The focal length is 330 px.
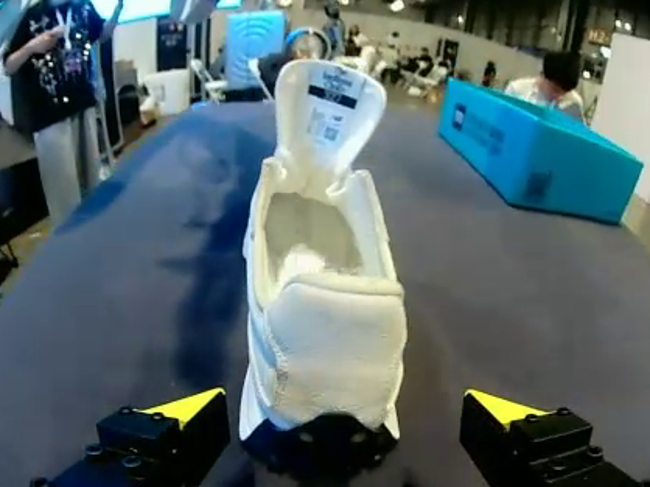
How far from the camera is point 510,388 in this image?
19.3 centimetres

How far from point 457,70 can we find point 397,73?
61.08 inches

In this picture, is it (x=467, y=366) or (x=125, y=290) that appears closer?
(x=467, y=366)

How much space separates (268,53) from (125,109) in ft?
5.176

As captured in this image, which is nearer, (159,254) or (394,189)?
(159,254)

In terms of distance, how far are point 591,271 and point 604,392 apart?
0.645ft

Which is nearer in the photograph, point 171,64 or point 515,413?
point 515,413

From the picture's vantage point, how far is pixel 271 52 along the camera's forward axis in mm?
2693

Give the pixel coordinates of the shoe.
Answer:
[316, 316]

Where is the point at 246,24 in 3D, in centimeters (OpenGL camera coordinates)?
(-76.3, 208.1, -252.4)

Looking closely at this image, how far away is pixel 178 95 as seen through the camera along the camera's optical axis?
3712mm

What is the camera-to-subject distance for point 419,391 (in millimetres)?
194

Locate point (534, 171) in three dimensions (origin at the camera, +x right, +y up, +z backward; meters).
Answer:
(0.300, 0.112, -0.398)

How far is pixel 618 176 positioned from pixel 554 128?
0.634 feet

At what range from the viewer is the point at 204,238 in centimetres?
32.0

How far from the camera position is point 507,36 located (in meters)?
5.265

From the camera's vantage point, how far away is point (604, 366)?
200mm

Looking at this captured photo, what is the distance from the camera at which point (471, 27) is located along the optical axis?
5443 mm
